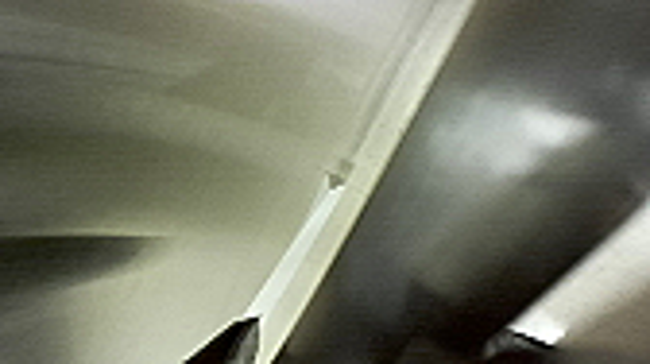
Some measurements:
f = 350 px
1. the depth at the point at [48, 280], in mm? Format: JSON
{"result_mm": 110}
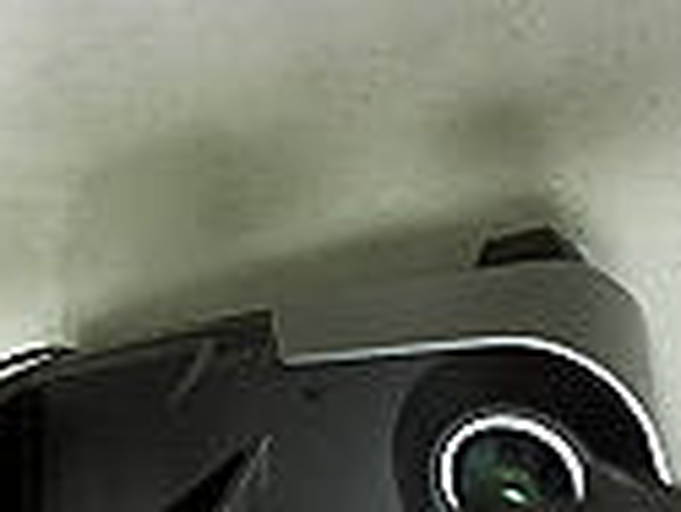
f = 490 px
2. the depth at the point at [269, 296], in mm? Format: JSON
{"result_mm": 553}
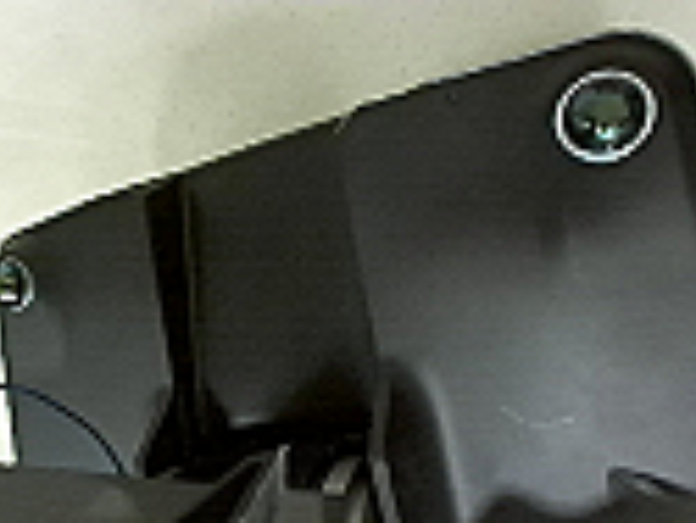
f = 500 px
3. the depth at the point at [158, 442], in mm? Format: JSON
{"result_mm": 429}
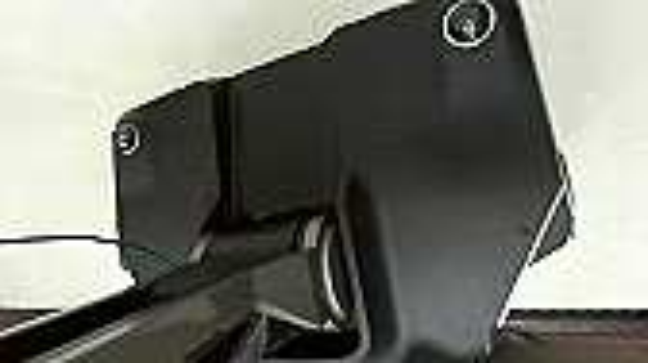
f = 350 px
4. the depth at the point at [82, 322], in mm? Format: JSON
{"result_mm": 212}
